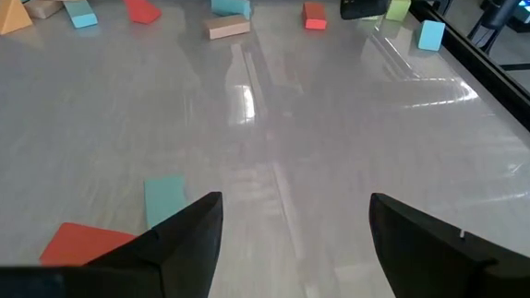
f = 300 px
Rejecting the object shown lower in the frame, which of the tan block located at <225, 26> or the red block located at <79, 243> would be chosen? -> the tan block
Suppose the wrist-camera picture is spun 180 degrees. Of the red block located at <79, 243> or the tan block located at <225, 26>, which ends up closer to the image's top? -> the red block
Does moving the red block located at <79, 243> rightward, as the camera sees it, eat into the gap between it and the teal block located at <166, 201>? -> yes
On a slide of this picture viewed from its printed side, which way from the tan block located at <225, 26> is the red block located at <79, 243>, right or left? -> left
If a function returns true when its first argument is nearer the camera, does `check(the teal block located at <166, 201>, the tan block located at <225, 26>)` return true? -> yes
